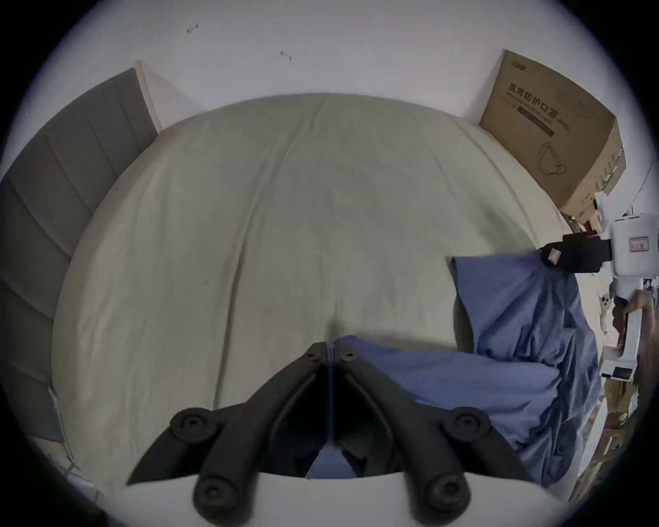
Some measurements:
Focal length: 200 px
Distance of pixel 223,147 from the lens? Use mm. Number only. 312
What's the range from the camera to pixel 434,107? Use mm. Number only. 594
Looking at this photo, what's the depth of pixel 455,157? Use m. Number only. 0.333
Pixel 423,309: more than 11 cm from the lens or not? Yes
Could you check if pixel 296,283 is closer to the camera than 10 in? Yes
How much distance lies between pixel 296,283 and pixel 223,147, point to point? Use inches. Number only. 13.4
